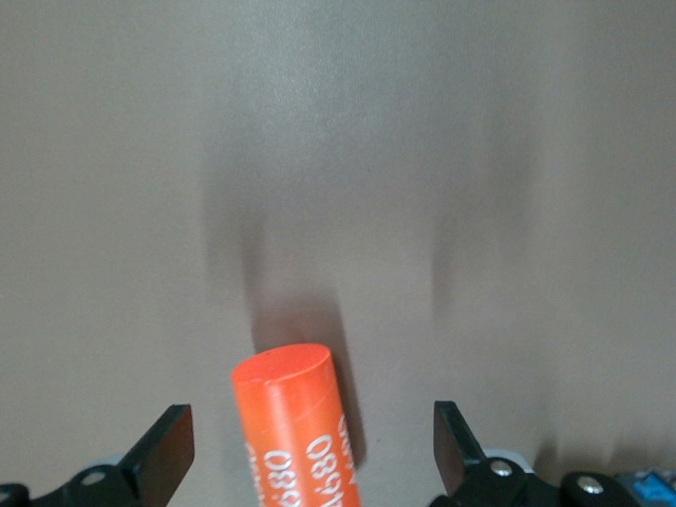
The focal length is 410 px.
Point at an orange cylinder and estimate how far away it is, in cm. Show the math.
Pixel: (287, 396)
Edges: (246, 442), (345, 421)
Size in pixels = √((345 - 246)² + (442 - 421)²) = 101 px
Real size ≈ 4.4 cm
Depth = focal length × real size / size in pixels = 410 × 4.4 / 101 = 17.9 cm
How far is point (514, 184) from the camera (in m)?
0.195
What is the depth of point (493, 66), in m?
0.191
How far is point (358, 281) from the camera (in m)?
0.203
